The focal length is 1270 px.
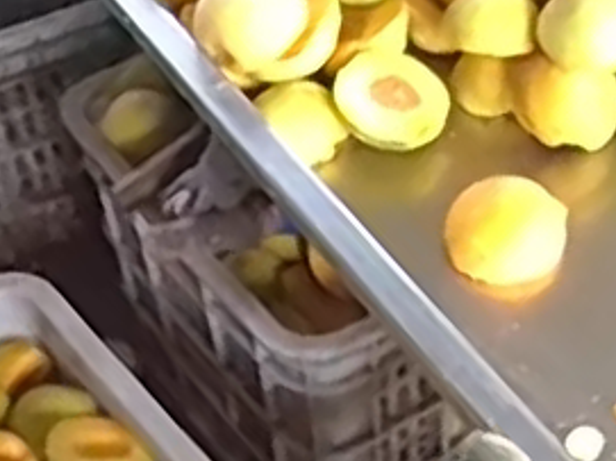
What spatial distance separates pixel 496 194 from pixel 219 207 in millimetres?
277

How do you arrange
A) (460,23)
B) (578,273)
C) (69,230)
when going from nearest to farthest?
(578,273), (460,23), (69,230)

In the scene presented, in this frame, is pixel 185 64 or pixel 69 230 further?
pixel 69 230

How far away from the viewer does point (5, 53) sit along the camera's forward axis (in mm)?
1123

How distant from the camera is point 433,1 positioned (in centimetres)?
78.0

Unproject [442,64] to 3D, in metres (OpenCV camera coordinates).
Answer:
(0.082, -0.101, 0.780)

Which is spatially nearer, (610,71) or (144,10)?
(610,71)

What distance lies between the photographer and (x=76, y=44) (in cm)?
114.7

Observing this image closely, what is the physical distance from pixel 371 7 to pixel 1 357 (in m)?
0.348

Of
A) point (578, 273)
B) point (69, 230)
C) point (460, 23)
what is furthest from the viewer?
point (69, 230)

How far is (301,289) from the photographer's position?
2.972 feet

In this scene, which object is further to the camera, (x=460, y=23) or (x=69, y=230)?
(x=69, y=230)

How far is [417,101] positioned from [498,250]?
0.113 m

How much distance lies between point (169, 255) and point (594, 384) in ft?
1.228

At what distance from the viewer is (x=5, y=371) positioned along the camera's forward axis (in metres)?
0.861

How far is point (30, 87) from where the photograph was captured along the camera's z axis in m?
1.152

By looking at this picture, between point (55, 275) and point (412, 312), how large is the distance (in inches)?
30.26

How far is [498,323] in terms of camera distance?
0.640 m

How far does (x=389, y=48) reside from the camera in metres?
0.738

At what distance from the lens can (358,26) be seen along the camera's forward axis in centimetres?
76.4

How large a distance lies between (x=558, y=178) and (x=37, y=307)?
368mm

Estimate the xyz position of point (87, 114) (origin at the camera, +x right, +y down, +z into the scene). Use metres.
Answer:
(-0.178, -0.093, 1.030)

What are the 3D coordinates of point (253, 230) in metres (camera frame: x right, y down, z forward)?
(-0.038, 0.000, 0.882)
